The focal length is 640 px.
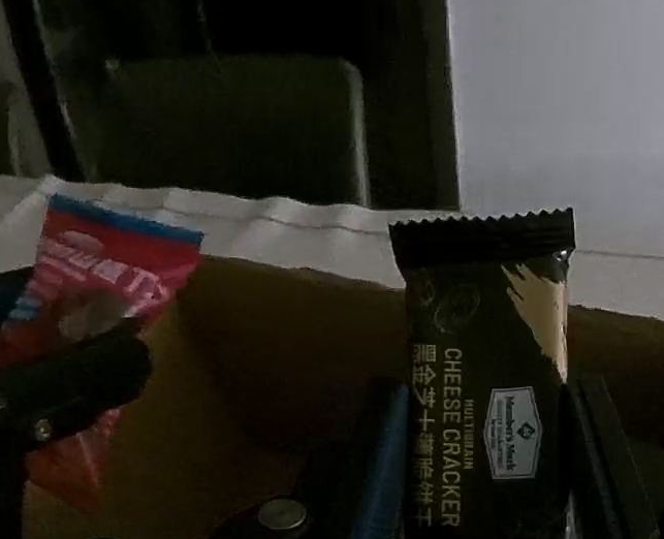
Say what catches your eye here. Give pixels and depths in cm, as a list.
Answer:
- black cheese cracker packet [488, 431]: 10.6 cm
- open cardboard box [643, 369]: 20.9 cm

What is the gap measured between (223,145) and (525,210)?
917 mm

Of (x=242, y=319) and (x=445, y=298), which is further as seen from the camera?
(x=242, y=319)

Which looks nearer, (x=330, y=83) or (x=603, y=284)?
(x=603, y=284)

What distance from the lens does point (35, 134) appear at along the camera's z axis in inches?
79.40

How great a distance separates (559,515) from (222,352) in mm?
231

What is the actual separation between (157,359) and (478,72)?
1.111 metres

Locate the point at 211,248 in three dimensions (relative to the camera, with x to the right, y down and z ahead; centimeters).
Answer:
(-10.9, -1.8, 56.8)

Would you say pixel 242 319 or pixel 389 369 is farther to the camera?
pixel 242 319

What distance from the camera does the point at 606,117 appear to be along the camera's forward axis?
118.6cm

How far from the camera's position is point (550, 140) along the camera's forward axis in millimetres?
1268

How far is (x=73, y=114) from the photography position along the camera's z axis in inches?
77.51

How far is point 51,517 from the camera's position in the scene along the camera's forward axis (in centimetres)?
22.3

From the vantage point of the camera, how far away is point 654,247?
45.8 cm

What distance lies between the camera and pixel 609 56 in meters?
1.104

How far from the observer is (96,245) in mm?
173

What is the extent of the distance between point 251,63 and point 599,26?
0.765 m

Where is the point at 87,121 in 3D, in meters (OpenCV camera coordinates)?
(-0.830, -0.461, 1.966)
